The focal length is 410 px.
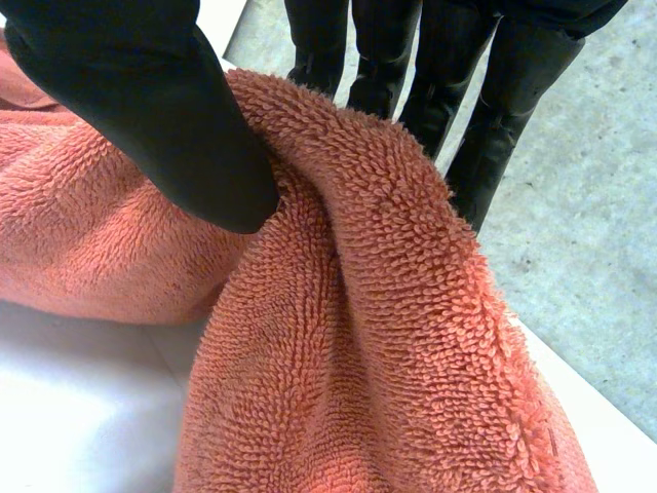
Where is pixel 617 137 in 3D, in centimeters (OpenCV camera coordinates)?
(39.4, -14.3, 54.0)

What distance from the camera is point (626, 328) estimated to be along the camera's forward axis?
0.552 m

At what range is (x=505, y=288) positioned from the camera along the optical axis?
2.095ft

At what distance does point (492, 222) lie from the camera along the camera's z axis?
642 millimetres

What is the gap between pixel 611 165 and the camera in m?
0.547

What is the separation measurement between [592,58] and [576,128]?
0.095m

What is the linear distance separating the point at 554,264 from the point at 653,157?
18.3 cm

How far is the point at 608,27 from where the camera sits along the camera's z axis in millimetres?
536

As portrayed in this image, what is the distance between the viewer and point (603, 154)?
551 mm

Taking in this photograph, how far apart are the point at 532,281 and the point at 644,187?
0.190m

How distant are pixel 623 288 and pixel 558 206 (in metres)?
0.138

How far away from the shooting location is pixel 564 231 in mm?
585

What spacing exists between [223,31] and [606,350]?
0.934 m

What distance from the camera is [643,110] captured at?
1.714 ft

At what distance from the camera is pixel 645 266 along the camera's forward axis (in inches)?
21.05

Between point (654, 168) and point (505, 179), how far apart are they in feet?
0.595

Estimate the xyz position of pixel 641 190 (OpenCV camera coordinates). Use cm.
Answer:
(41.9, -7.0, 53.0)

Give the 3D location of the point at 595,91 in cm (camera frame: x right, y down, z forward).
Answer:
(37.2, -20.8, 55.0)
